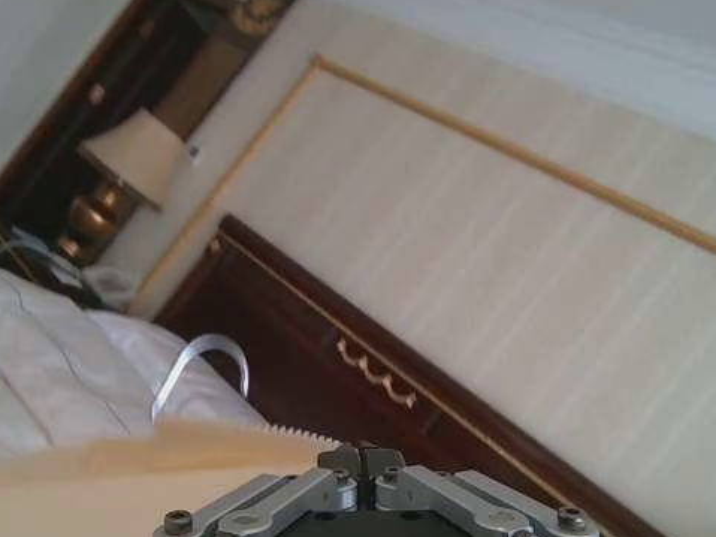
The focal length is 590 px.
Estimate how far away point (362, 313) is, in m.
2.084
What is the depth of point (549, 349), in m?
1.828
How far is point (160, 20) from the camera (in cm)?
348.9
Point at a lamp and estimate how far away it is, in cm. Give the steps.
Location: (136, 156)
Endpoints: (68, 216), (174, 133)
Size in pixels = sqrt((174 - 68)^2 + (216 - 133)^2) = 135 px
Real size ≈ 59.7 cm
Depth = focal length * real size / size in pixels = 590 * 59.7 / 135 = 260.9 cm
